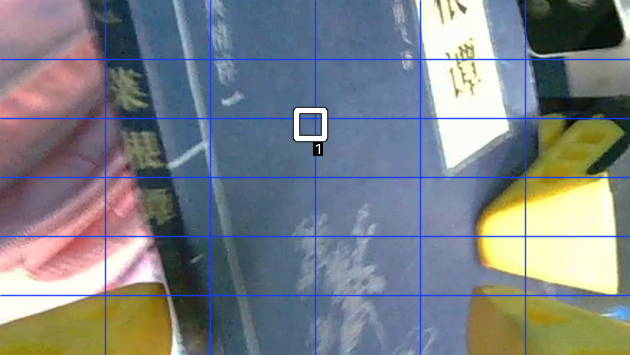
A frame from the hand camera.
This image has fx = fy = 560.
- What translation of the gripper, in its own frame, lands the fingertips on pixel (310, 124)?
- 0.2 cm left, 1.8 cm up and 3.3 cm forward
